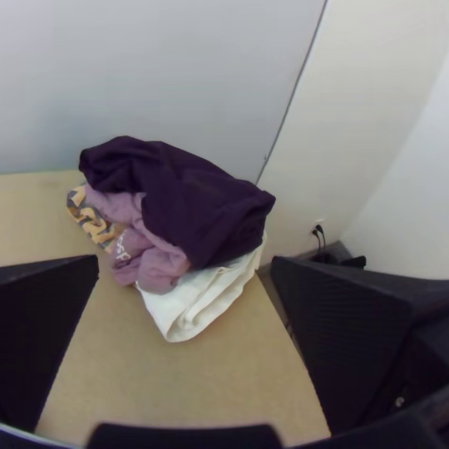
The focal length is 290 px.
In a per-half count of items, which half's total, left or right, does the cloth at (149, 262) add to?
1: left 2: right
1
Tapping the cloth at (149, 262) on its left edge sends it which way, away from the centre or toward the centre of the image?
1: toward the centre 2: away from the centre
1
